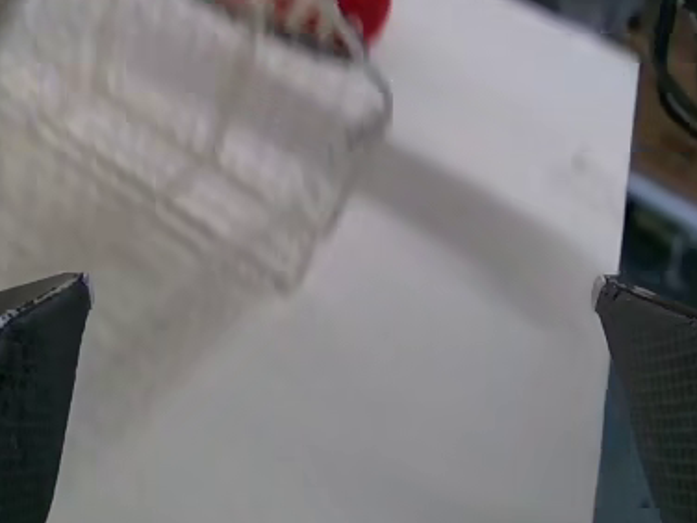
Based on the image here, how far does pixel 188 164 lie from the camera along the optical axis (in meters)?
0.398

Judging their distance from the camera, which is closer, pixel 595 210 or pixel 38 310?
pixel 38 310

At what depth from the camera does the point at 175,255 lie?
351mm

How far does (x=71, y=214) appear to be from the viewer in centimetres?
34.3

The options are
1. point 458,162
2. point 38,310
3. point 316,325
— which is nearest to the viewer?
point 38,310

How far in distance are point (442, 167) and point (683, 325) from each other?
1.384 ft

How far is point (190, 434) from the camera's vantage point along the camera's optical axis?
286 millimetres

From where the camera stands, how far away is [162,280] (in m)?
0.336

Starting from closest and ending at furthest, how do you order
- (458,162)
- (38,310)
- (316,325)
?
(38,310)
(316,325)
(458,162)

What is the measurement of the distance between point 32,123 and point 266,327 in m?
0.169

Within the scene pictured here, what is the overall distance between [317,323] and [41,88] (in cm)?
20.6

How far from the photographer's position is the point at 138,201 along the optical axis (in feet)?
1.185

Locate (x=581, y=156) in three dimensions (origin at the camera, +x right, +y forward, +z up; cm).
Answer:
(18.2, 59.3, 8.3)

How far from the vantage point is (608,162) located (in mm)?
606

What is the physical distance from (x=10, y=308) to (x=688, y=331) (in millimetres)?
74

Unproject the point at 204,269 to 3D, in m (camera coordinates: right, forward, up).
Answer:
(-0.070, 0.351, -0.004)

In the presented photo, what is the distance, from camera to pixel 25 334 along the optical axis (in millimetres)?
75

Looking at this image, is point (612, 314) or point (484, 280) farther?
point (484, 280)

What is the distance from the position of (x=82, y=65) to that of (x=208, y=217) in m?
0.138

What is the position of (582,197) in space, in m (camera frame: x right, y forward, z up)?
(0.169, 0.548, 0.047)

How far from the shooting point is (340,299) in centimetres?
37.2

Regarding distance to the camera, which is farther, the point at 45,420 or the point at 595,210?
the point at 595,210
